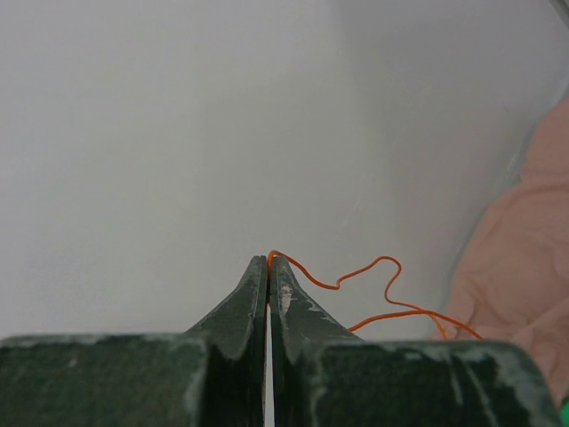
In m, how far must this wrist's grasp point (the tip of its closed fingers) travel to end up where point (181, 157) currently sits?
0.37

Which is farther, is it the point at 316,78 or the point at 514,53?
the point at 514,53

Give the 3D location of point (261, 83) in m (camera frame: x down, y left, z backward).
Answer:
(-0.174, 0.031, -0.512)

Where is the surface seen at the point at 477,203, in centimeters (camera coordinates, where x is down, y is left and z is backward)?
(-1.8, -33.8, -67.8)

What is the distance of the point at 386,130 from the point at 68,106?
0.43 meters

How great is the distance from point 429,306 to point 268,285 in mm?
626

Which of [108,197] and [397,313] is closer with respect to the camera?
[108,197]

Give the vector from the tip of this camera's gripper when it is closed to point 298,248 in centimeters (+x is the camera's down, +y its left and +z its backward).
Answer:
(3.2, -2.5, -41.4)

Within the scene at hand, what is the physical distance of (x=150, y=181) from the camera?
47.6 cm

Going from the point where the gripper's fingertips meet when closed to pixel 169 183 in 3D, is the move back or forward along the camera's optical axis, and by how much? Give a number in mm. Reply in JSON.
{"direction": "forward", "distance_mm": 336}

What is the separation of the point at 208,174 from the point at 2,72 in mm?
247

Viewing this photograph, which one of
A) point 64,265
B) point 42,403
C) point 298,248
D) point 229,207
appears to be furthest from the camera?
point 298,248

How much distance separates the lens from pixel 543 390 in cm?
3.2

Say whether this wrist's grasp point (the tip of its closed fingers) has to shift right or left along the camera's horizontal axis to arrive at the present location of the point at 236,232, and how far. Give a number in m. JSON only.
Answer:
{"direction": "left", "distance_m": 0.061}

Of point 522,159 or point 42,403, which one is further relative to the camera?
point 522,159

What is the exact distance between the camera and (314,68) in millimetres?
538

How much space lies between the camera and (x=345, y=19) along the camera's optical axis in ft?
1.79

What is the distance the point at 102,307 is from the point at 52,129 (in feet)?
0.72

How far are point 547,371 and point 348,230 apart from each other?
295 mm

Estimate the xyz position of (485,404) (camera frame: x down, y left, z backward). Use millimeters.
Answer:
(15, -16, -30)

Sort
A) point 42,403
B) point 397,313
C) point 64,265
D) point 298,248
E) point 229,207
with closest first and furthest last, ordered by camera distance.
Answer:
point 42,403 < point 64,265 < point 229,207 < point 298,248 < point 397,313

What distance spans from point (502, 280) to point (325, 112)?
1.181ft

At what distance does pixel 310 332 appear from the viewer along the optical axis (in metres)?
0.08

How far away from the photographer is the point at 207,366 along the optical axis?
34 mm

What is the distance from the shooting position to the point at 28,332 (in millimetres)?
435

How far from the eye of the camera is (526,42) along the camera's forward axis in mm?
677

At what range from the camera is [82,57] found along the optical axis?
0.43 m
